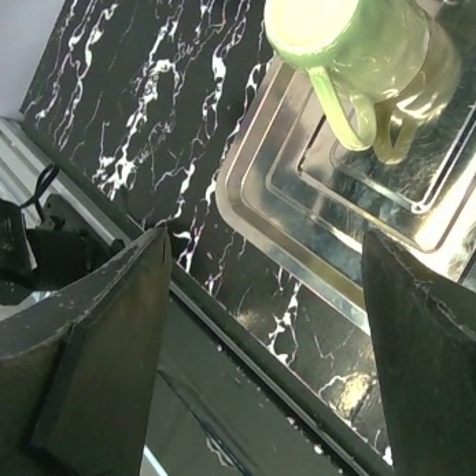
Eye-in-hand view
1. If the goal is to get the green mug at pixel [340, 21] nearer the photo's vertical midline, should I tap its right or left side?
Right
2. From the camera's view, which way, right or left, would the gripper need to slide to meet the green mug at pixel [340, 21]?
Right
